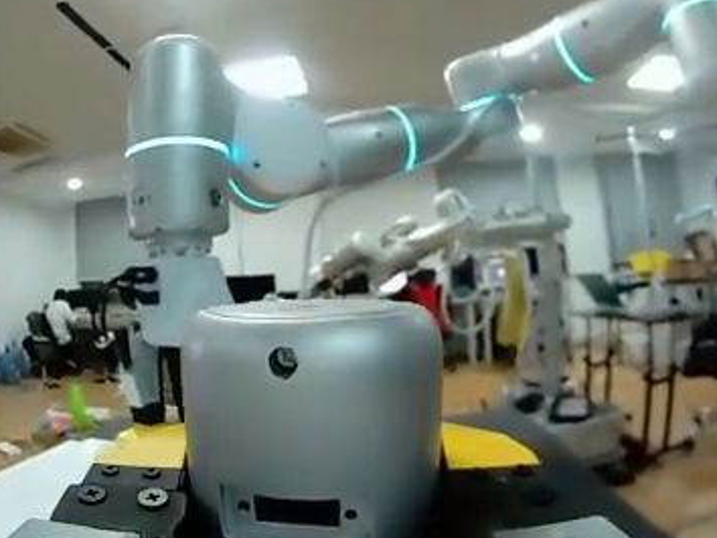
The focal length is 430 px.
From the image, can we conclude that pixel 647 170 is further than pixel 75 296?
No

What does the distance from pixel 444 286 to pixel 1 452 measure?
4.34 m

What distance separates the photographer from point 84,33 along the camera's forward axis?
1.97 metres

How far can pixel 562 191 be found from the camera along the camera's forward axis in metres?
5.07

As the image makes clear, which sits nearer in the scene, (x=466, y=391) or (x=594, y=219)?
(x=466, y=391)

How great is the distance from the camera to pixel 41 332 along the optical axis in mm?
4248

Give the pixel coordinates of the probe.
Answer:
(314,492)

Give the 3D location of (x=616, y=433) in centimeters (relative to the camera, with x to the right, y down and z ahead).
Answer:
(118.8, 76.4, 160.4)

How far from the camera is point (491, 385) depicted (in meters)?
3.55

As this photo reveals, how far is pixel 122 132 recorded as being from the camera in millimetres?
3509

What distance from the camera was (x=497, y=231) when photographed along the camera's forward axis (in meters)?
1.82

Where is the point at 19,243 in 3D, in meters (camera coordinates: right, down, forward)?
(-4.217, -0.251, 4.140)

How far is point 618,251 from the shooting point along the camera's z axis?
4517 mm

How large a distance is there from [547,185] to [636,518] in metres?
5.07

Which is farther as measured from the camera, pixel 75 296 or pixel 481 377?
pixel 75 296

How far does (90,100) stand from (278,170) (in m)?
3.42

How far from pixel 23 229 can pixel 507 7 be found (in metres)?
5.71

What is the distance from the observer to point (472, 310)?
5.00 meters
